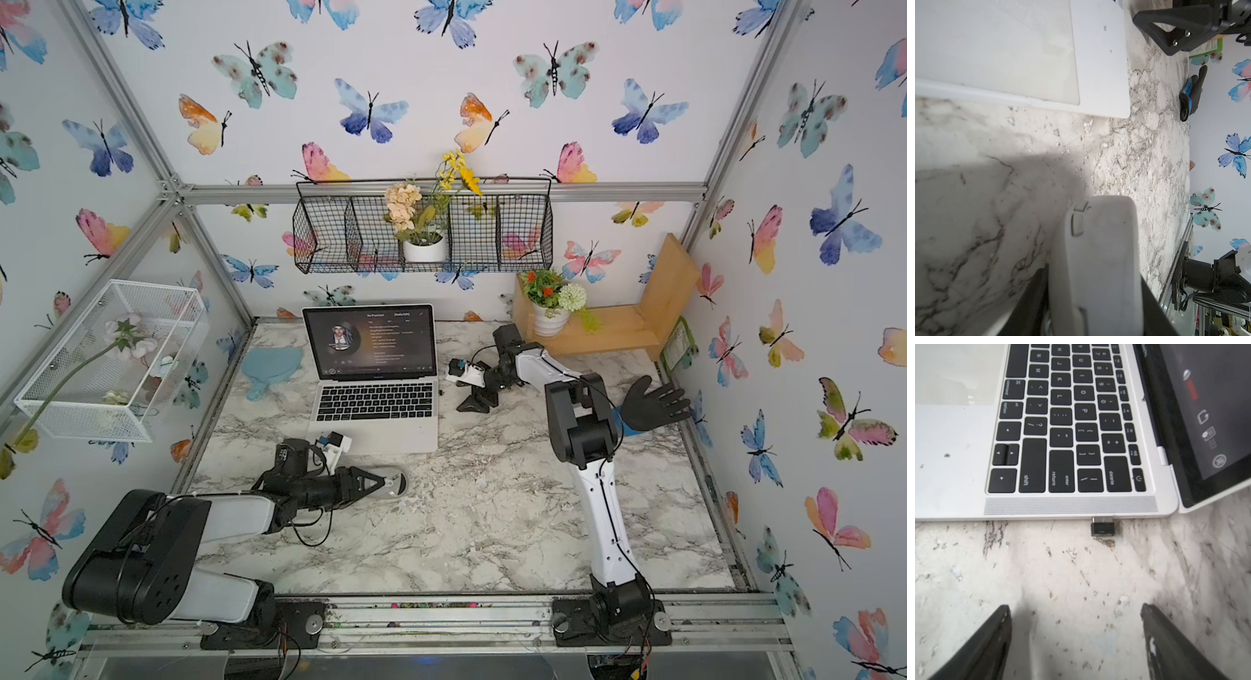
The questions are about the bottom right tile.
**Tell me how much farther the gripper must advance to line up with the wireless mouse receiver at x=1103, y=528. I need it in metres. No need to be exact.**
around 0.03 m

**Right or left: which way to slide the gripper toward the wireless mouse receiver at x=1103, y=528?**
right

